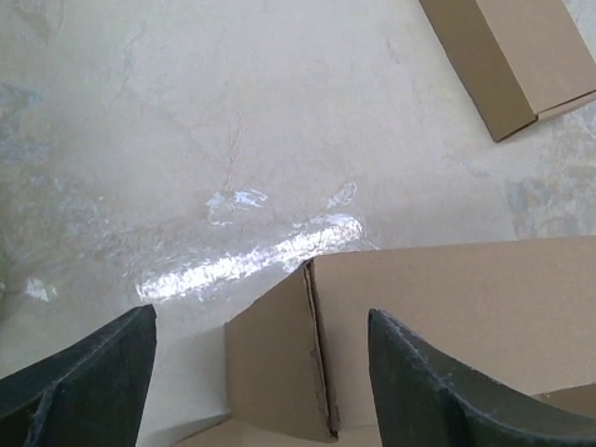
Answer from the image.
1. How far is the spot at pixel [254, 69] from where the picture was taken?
386 millimeters.
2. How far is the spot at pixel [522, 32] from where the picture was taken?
413 millimeters.
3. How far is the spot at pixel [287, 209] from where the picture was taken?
368 millimeters.
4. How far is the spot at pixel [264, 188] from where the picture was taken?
366 millimeters.
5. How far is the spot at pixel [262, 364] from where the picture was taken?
240 millimeters.
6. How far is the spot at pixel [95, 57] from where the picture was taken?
349 millimeters.
